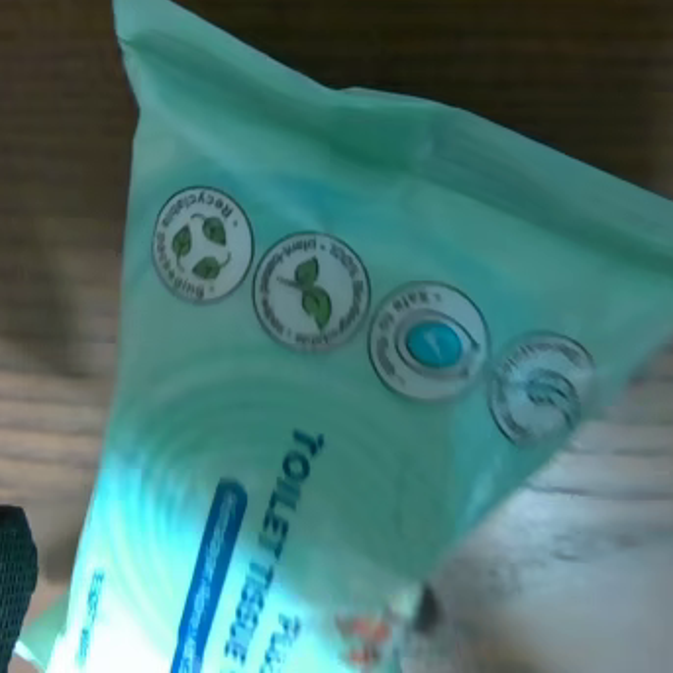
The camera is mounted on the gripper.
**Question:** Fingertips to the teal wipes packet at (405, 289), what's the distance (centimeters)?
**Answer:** 4

